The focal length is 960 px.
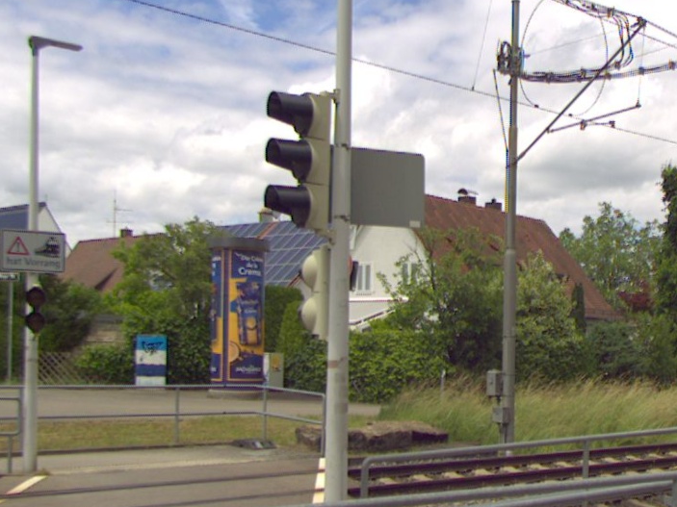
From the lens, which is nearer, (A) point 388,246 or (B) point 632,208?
(A) point 388,246

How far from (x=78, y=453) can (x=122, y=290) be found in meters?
31.6

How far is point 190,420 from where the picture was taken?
18.0 metres

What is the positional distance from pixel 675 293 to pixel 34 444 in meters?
26.4

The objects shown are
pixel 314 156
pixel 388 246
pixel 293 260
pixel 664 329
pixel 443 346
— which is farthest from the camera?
pixel 293 260

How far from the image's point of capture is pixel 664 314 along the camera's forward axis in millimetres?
31826

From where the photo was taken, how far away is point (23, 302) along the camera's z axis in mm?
28183

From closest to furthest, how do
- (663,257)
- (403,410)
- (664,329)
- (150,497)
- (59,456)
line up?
(150,497) → (59,456) → (403,410) → (664,329) → (663,257)

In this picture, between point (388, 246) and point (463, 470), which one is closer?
point (463, 470)

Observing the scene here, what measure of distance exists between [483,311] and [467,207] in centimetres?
1861

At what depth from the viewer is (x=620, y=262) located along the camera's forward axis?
5529cm

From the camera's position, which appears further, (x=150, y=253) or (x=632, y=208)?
(x=632, y=208)

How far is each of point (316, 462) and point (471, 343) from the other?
14471 millimetres

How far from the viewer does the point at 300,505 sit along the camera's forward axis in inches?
396

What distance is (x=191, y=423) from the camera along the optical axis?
699 inches

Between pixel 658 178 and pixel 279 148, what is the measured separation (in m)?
32.3

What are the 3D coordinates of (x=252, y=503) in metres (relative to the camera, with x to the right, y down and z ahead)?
(-0.90, 2.58, 10.18)

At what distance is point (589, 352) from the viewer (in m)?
30.0

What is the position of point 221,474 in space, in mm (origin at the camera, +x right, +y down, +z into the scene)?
(-1510, 2792, 12561)

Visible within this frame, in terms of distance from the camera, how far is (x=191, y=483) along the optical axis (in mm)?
11809

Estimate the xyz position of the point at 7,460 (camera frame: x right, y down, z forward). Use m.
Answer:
(-4.43, 2.72, 13.32)

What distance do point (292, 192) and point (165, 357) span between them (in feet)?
71.7

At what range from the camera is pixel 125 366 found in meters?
27.3
